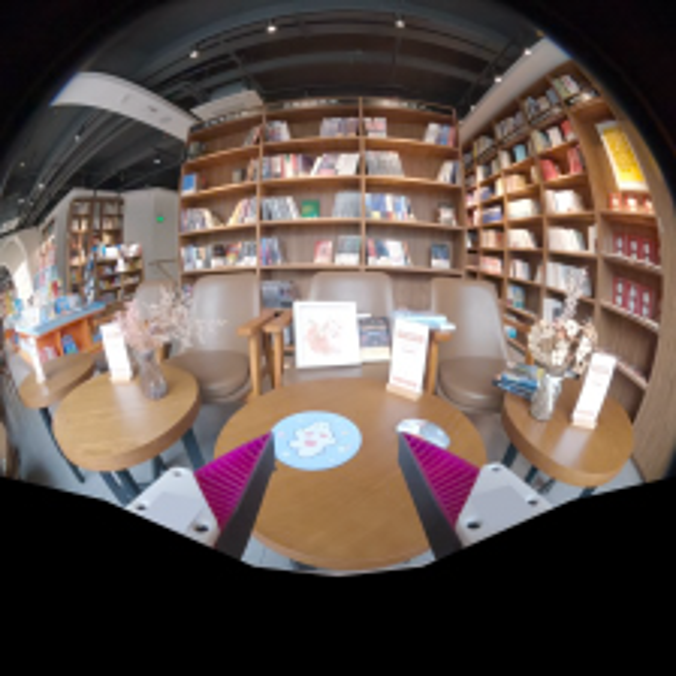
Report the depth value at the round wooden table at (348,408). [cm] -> 67.4 centimeters.
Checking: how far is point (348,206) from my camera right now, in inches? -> 76.2 inches.
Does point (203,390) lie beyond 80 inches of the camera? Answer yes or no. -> No.
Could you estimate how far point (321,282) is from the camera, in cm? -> 134.9 centimeters.
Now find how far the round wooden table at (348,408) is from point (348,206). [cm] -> 176.2 centimeters.
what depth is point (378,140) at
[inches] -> 65.5 inches.
